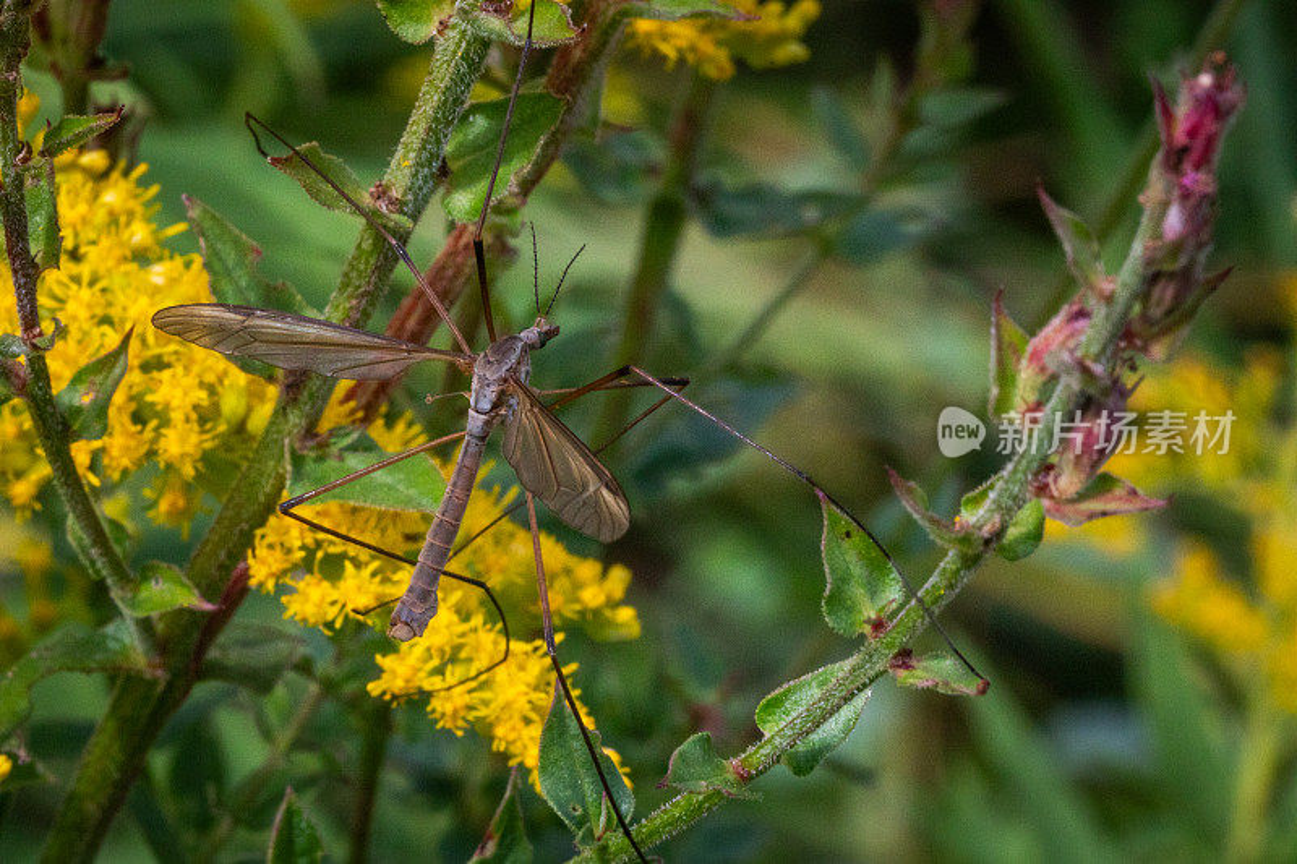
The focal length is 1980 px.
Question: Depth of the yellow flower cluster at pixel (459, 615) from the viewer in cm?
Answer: 16.4 centimeters or so.

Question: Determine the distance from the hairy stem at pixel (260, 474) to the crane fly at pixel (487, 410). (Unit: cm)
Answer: Estimated: 2.2 centimeters.

